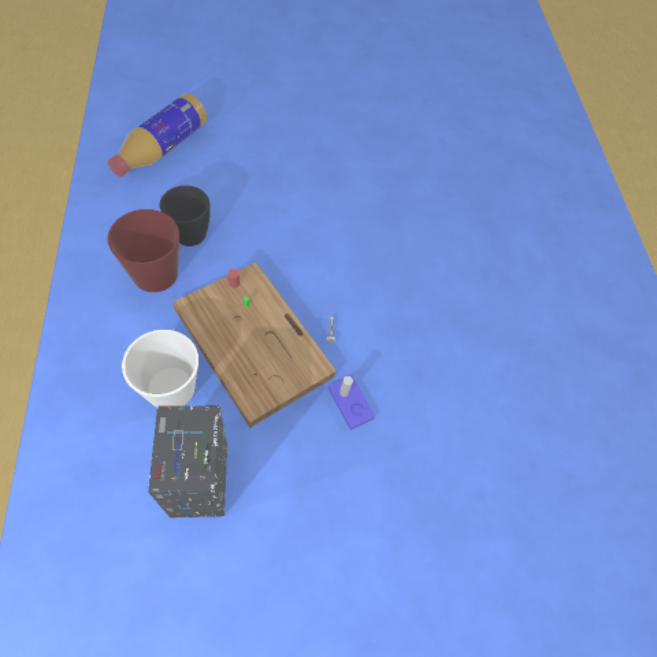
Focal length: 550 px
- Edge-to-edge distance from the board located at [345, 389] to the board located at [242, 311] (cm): 0.8 cm
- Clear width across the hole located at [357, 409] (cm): 1.7 cm
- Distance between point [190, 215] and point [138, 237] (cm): 9.3 cm
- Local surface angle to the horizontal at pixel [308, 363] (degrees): 0 degrees
